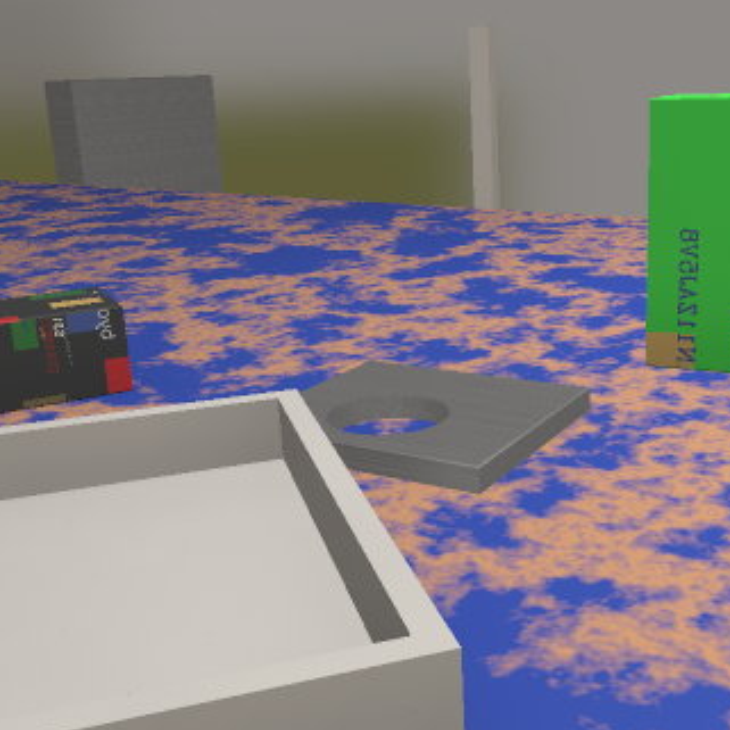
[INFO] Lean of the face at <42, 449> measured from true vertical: 0°
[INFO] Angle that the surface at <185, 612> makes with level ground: 0°
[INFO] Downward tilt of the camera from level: 16°
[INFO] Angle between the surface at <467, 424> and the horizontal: 0°
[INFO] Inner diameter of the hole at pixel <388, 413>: 4 cm
